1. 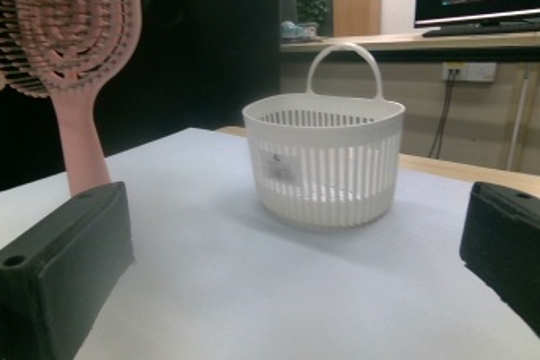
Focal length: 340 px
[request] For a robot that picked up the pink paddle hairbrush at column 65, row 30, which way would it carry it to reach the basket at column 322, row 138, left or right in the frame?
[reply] right
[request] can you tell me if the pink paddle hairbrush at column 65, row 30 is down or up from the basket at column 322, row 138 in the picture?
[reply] up
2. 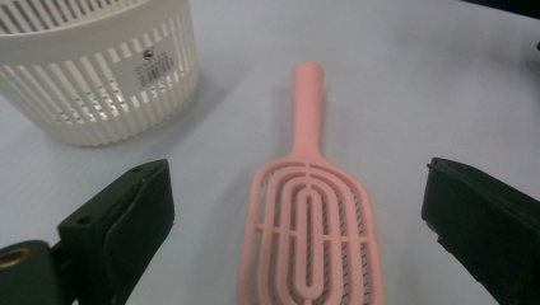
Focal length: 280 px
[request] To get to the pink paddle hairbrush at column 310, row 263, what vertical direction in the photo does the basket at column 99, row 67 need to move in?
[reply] down
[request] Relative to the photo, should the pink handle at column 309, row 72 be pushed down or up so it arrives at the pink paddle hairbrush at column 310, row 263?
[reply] down
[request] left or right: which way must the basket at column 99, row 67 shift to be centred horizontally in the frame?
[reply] right
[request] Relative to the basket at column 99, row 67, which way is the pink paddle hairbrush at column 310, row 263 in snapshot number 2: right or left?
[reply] right
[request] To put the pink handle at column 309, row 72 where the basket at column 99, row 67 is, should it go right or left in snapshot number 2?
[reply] left
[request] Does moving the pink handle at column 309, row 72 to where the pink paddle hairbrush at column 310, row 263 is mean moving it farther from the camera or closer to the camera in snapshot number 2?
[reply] closer
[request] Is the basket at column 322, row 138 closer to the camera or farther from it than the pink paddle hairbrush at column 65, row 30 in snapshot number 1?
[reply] farther
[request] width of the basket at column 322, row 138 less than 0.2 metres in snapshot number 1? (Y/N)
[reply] Y
